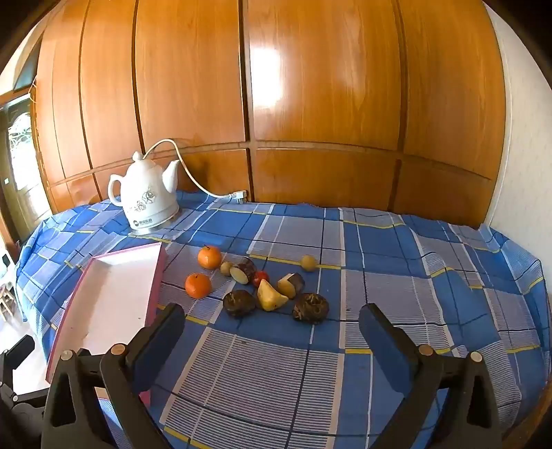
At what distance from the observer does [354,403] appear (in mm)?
167

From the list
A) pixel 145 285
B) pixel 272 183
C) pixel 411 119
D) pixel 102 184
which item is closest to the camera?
pixel 145 285

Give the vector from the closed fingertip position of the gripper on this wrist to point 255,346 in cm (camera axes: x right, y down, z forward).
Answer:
(-2.1, 9.4, 11.1)

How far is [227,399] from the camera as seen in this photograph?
0.18 meters

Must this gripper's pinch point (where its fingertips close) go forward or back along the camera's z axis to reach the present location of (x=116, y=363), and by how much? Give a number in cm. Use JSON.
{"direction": "back", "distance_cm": 7.7}

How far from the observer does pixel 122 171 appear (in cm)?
63.7

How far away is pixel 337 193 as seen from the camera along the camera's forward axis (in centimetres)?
53.2

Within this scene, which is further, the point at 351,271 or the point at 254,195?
the point at 254,195

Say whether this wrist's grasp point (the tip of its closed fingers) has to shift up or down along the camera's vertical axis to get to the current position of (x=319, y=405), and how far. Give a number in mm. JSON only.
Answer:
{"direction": "down", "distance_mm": 137}

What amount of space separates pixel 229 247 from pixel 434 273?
0.40 metres

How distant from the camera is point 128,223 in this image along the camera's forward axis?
51.7cm

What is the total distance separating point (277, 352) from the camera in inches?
9.16

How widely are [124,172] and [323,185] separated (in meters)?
0.71

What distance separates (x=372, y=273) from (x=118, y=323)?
0.43 meters

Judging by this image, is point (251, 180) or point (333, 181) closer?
point (333, 181)

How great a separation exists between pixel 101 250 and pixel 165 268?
0.24 meters

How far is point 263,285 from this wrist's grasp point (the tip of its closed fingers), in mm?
163

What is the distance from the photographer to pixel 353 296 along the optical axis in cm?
30.0

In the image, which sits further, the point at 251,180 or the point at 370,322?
the point at 251,180

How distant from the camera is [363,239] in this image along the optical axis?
0.42 metres

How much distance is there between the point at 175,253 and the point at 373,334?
39.1 centimetres

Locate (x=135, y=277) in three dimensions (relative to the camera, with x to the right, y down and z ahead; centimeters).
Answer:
(-25.4, 6.7, 33.6)

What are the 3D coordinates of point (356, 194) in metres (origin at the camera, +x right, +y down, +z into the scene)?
(0.225, -0.125, 0.521)

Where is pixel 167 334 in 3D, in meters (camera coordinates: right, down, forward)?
(-0.047, 0.042, 0.080)

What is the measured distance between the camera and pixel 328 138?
1.501ft

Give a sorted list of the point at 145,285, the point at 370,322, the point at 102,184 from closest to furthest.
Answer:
the point at 370,322
the point at 145,285
the point at 102,184

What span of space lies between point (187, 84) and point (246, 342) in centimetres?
61.9
